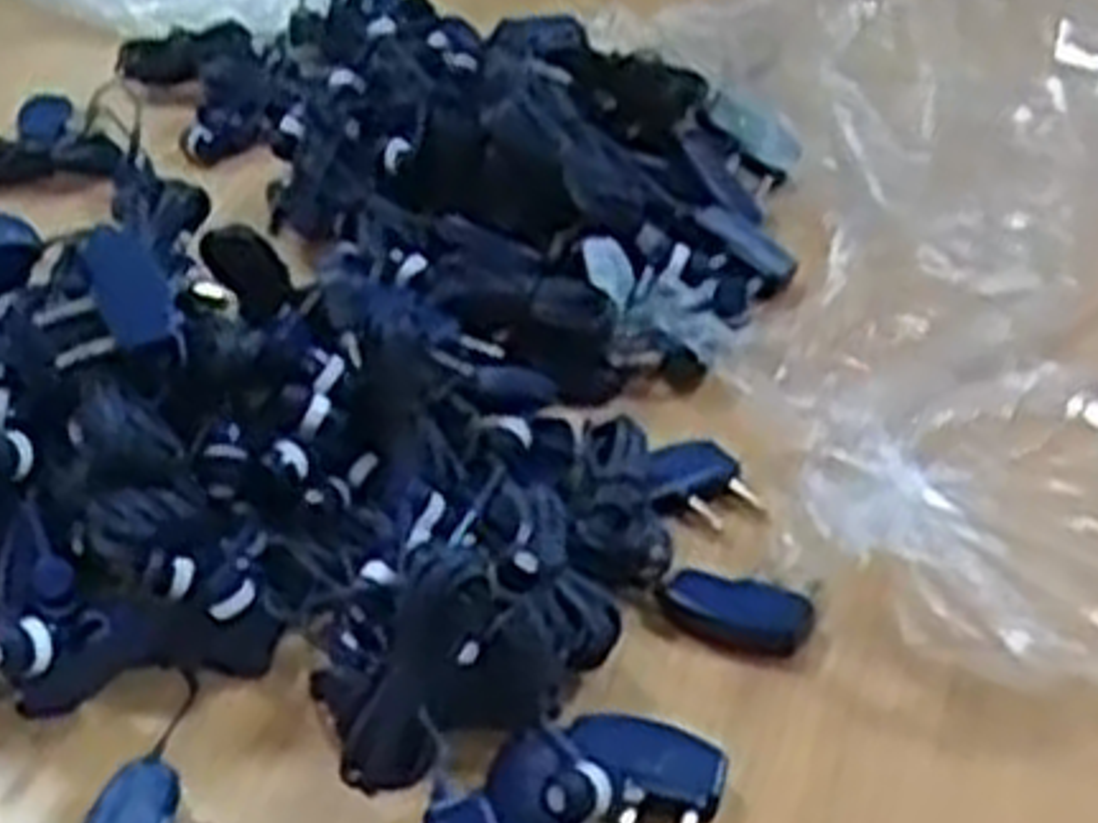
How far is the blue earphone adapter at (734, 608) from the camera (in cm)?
46.0
